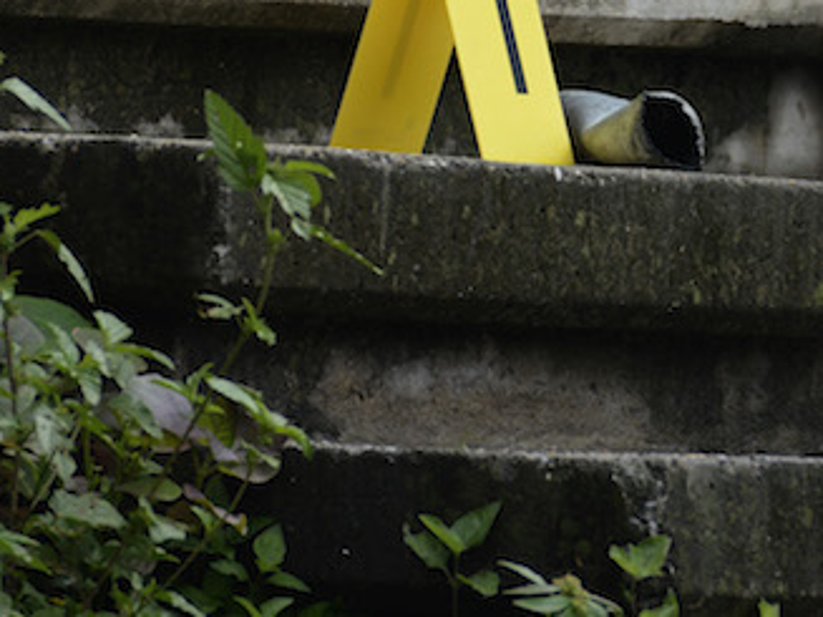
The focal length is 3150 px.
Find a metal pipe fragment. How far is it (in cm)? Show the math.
Pixel: (635, 129)
Edges: (565, 117), (703, 142)
Span in the image = sqrt((703 - 565)^2 + (142 - 117)^2) = 140 px
True span ≈ 9.4 cm
Depth = focal length * true span / span in the image = 3150 * 9.4 / 140 = 211.5 cm
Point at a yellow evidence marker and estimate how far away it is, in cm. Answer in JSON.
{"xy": [449, 18], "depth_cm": 209.2}
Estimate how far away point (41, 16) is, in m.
2.134
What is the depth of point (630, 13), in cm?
231.3
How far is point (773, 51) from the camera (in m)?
2.399
